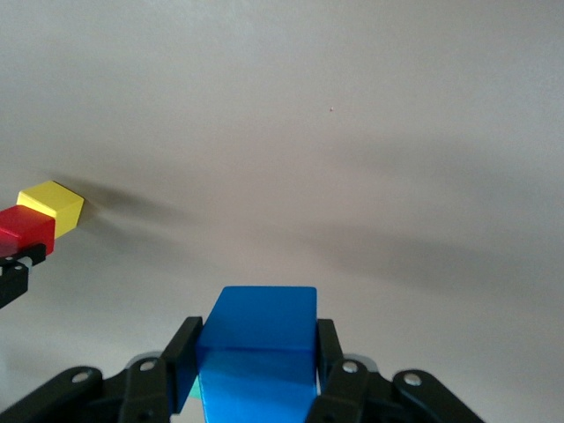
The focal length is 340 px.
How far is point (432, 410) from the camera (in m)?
0.093
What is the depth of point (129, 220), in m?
0.441
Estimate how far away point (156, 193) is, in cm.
42.0
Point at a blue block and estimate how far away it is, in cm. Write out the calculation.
Location: (258, 340)
Opposite edges: (196, 354), (315, 354)
Size in pixels = 315 - 196 = 119 px
Actual size: about 4.7 cm
Distance from the camera = focal length * actual size / size in pixels = 340 * 4.7 / 119 = 13.4 cm
